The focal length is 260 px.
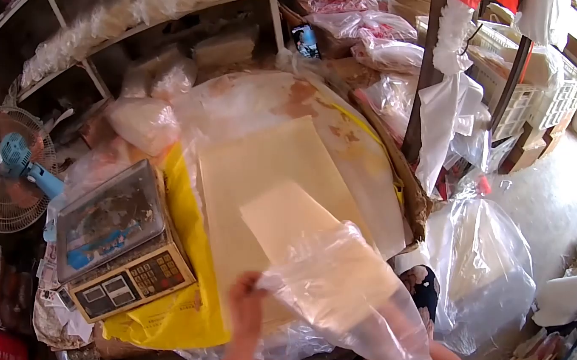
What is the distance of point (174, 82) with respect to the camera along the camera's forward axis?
857 millimetres

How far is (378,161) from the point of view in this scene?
0.637 metres

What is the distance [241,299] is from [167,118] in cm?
55.9

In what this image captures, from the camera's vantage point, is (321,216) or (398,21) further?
(398,21)

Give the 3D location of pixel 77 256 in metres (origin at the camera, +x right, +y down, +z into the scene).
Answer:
(-0.477, 0.172, 0.432)

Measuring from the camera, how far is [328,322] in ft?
0.948

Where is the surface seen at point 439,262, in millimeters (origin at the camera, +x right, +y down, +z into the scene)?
(452, 240, 655)

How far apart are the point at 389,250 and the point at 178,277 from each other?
440mm

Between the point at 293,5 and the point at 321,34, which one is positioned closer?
the point at 321,34

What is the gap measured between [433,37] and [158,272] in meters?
0.691

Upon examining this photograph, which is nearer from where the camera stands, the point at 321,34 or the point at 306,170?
the point at 306,170

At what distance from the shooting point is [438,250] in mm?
705

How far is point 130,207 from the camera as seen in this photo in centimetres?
51.0

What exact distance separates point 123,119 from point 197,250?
464 mm

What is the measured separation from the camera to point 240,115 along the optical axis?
767 millimetres

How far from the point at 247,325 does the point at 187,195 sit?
0.367 m

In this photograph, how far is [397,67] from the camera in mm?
708

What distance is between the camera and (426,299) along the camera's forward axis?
19.17 inches

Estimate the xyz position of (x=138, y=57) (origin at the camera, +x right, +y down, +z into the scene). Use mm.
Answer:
(-784, -661, 1114)

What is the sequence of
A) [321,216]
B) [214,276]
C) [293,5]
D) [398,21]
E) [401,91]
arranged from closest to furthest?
1. [321,216]
2. [214,276]
3. [401,91]
4. [398,21]
5. [293,5]

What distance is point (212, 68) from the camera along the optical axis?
1.115 meters

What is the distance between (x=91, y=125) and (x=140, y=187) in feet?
1.361

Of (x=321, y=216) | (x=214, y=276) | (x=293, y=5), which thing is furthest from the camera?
(x=293, y=5)
